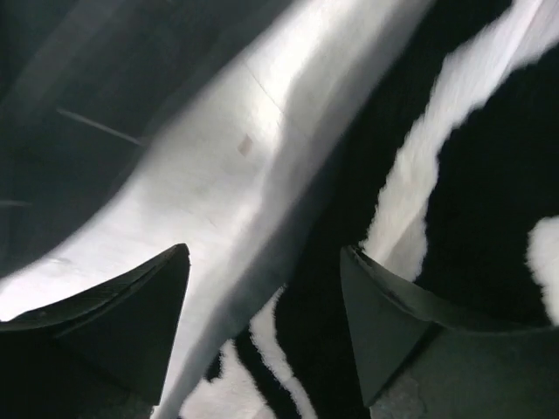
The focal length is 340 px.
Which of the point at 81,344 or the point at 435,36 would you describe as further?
the point at 435,36

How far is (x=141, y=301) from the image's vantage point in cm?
9.6

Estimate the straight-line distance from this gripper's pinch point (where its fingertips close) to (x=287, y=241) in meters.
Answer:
0.073

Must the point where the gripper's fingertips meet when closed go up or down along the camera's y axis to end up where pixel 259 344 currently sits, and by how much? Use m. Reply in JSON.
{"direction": "down", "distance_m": 0.054}

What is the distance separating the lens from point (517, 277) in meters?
0.124

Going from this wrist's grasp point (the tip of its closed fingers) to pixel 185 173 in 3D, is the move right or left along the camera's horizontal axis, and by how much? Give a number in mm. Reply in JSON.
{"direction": "left", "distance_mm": 46}

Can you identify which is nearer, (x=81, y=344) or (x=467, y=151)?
(x=81, y=344)

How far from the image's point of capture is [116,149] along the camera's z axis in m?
0.176

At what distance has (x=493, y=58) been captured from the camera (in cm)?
12.7

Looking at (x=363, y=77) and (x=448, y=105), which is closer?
(x=448, y=105)

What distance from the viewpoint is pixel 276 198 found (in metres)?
0.212

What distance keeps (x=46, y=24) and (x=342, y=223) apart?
0.516ft

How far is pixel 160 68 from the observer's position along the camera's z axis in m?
0.164

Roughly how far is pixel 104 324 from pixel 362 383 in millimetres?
80

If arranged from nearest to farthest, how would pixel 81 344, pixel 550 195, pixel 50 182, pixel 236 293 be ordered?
pixel 81 344 → pixel 550 195 → pixel 50 182 → pixel 236 293

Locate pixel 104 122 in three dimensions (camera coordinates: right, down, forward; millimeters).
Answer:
(-86, -45, 169)

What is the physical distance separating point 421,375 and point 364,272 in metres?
0.044

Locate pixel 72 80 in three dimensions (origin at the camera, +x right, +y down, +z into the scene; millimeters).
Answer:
(-95, -62, 158)

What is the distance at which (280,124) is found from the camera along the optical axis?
192mm

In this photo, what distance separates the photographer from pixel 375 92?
156 millimetres

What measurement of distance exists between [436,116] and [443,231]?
1.84 inches

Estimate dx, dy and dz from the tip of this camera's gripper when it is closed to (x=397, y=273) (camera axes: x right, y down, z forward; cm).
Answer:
(5.8, 1.0, 0.2)

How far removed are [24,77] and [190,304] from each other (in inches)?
6.08

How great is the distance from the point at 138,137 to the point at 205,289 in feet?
0.347

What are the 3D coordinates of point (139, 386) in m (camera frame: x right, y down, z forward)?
(-0.039, 0.048, 0.095)

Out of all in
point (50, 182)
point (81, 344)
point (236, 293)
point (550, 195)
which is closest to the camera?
point (81, 344)

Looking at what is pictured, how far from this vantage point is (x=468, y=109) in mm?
130
